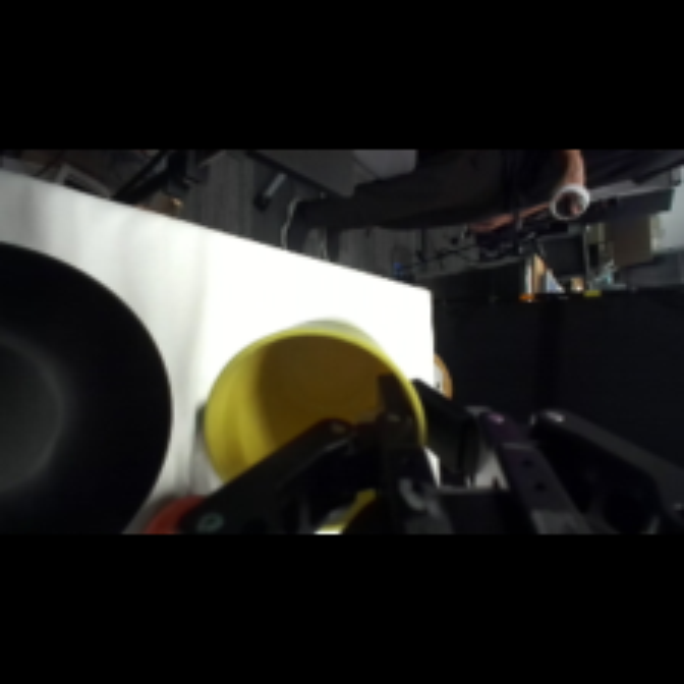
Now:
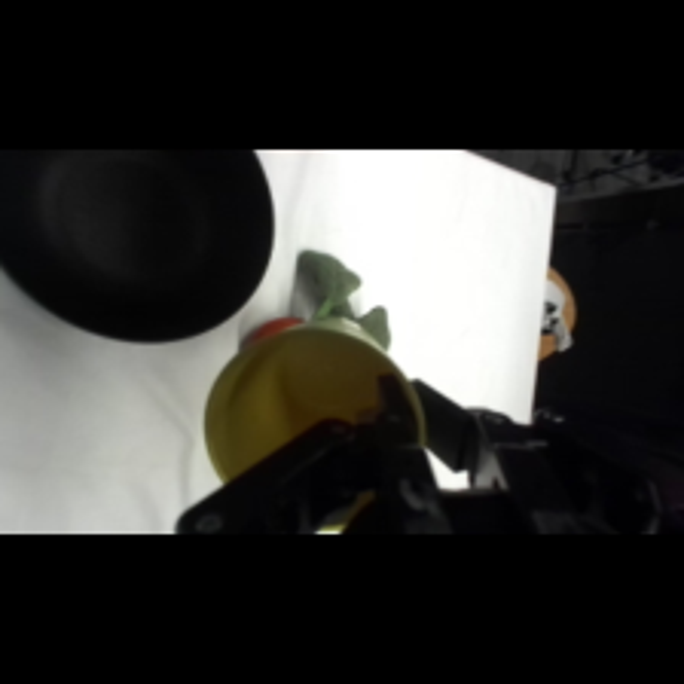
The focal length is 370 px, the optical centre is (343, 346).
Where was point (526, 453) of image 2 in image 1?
on the gripper
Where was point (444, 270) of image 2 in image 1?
hidden
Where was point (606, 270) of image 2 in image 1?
[472, 337]
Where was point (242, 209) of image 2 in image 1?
[122, 384]
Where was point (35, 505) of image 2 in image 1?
out of view
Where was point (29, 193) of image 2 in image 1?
out of view
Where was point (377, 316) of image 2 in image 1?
hidden
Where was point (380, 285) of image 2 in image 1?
hidden
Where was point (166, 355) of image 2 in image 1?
out of view
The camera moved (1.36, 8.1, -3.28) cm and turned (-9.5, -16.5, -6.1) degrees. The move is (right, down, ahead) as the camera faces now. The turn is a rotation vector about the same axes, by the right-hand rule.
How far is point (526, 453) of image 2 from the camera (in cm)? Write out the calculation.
In image 1: it moves with the camera, so can't triangulate
Depth by eye ≈ 9.5 cm
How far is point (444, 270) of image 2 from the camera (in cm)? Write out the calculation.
In image 1: hidden, so can't triangulate
Depth by eye ≈ 49.5 cm
